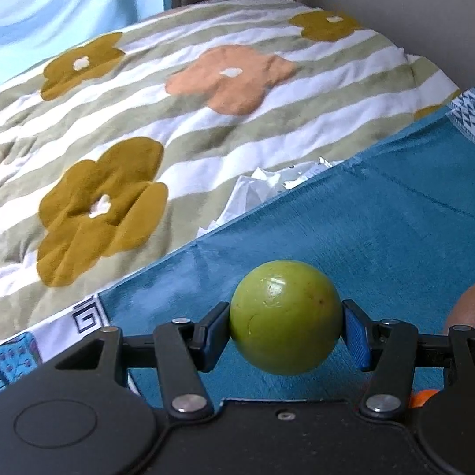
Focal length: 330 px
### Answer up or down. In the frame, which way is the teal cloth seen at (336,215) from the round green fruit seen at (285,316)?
Up

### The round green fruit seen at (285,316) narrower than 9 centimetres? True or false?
True

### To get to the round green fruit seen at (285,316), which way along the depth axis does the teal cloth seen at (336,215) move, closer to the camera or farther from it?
Closer

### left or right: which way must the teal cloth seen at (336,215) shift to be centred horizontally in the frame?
Left

